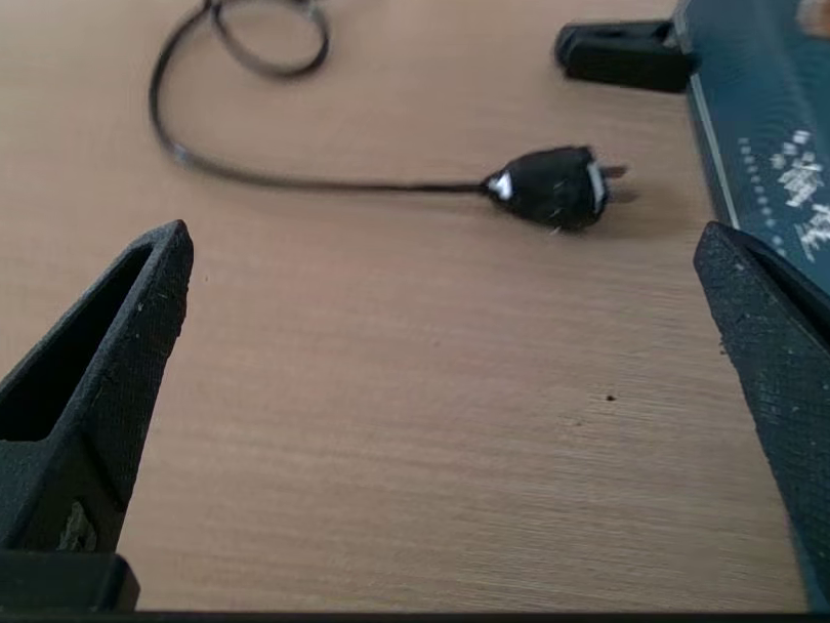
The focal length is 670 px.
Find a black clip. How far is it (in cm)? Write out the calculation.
Position in the image: (624, 53)
Endpoints: (555, 44), (695, 59)
Span in pixels = √((695 - 555)² + (59 - 44)²) = 141 px
Real span ≈ 6.7 cm
Depth = focal length × real span / span in pixels = 670 × 6.7 / 141 = 31.8 cm
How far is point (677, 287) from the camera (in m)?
0.248
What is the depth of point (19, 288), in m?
0.223
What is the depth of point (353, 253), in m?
0.245
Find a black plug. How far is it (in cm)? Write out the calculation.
Position in the image: (551, 184)
Endpoints: (513, 161), (603, 209)
Span in pixels = √((603 - 513)² + (209 - 161)²) = 102 px
Real span ≈ 3.8 cm
Depth = focal length × real span / span in pixels = 670 × 3.8 / 102 = 25.0 cm
